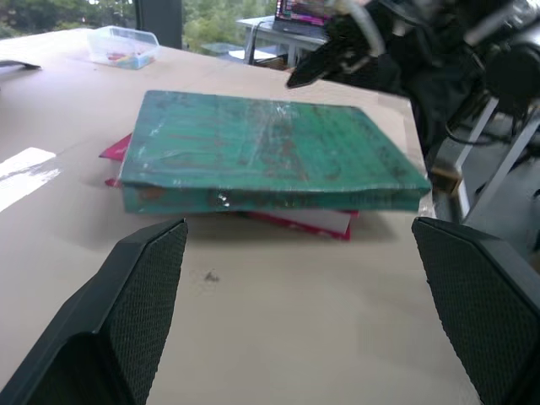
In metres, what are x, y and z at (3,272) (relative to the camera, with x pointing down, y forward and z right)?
(0.042, 0.203, -0.166)

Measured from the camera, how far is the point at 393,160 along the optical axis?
0.940 feet

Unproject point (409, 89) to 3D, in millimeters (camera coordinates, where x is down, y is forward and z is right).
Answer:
(-278, 804, 338)

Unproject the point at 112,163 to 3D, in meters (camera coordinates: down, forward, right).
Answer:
(-0.041, 0.328, -0.157)

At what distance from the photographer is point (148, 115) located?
29.4 centimetres

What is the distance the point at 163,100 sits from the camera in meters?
0.326

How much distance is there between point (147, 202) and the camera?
8.69 inches

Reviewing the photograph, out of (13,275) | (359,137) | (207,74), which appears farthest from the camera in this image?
(207,74)

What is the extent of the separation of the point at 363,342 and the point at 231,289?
0.288 ft

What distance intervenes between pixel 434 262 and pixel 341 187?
0.156 m

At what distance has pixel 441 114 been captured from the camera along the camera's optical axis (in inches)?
32.51

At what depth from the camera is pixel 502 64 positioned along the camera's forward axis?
299 millimetres

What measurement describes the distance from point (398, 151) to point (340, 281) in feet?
0.456

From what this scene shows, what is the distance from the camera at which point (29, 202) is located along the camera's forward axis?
0.856 feet

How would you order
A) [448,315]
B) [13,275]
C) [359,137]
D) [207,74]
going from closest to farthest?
[448,315] → [13,275] → [359,137] → [207,74]

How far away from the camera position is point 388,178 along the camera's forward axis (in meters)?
0.261

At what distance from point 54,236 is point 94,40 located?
53.4 centimetres

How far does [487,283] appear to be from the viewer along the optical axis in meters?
0.069

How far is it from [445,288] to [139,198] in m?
0.189

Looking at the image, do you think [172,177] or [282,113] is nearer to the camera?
[172,177]

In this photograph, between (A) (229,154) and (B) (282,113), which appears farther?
(B) (282,113)

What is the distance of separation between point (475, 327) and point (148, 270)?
0.073m

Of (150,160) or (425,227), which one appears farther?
(150,160)
